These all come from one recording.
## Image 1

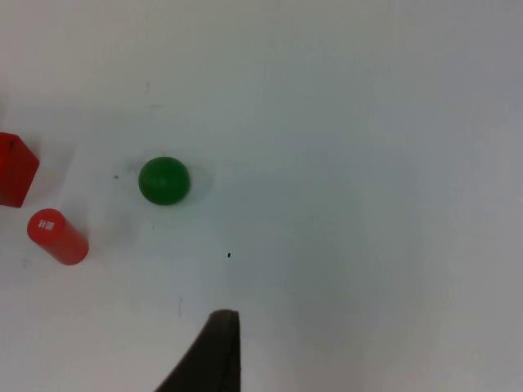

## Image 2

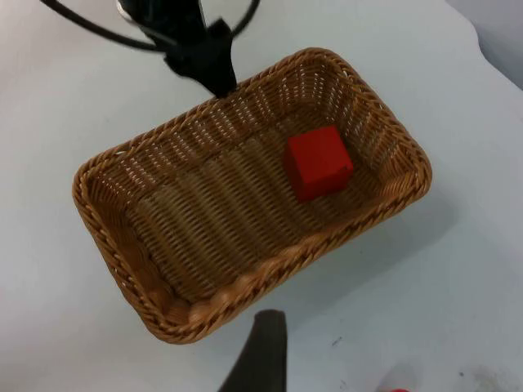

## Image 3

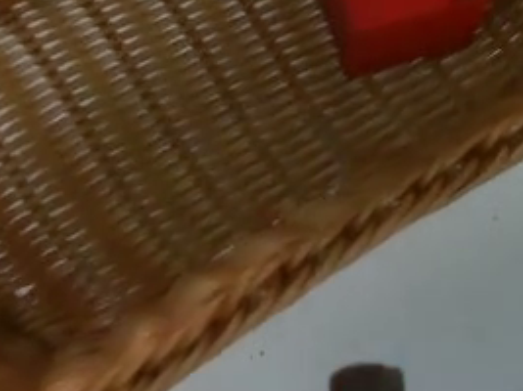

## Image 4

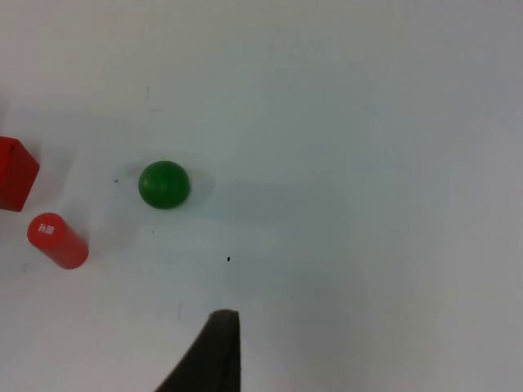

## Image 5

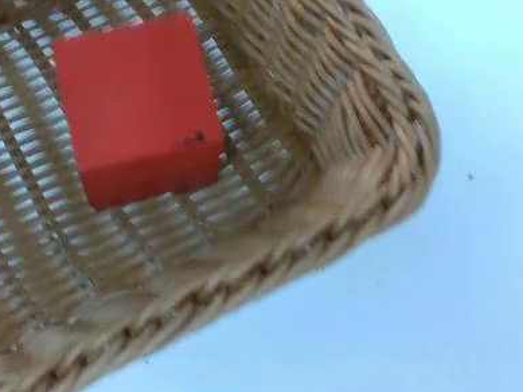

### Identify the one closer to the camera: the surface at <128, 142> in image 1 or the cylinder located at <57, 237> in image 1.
cylinder located at <57, 237> in image 1

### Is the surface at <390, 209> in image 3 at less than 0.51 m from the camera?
yes

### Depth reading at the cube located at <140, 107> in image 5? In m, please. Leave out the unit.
0.308

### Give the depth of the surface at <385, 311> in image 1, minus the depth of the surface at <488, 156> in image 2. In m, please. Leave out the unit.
-0.127

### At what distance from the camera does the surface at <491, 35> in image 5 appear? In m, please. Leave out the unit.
0.538

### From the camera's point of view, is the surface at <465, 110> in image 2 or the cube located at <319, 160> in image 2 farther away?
surface at <465, 110> in image 2

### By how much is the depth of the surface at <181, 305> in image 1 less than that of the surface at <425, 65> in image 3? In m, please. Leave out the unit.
0.084

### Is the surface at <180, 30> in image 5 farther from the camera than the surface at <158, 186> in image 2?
no

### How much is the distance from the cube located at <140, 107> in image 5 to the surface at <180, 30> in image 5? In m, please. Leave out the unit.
0.033

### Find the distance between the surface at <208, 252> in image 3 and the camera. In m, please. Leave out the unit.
0.485

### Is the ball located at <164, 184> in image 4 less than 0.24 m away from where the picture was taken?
no

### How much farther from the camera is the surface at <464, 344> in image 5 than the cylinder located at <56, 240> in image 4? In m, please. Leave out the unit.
0.080

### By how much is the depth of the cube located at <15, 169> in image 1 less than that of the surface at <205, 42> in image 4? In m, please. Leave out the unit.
0.108

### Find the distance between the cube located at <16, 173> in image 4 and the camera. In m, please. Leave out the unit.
0.443

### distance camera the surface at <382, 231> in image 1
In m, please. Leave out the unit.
0.451

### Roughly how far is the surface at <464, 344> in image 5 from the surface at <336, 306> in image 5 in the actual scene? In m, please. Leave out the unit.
0.073

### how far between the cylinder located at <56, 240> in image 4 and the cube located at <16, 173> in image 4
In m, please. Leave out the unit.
0.099

